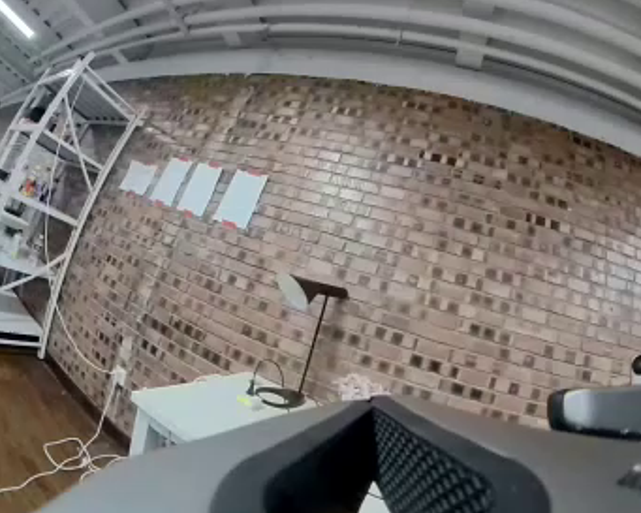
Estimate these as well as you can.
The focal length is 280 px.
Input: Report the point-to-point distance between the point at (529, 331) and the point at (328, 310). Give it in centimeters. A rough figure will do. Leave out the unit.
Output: 81
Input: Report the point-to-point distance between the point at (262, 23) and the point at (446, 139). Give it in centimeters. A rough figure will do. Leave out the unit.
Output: 143
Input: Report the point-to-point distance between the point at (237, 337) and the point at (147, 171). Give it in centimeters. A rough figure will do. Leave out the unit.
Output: 126
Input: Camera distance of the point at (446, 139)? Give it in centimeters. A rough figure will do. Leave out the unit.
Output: 121
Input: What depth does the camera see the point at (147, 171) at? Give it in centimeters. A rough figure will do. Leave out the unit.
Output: 169
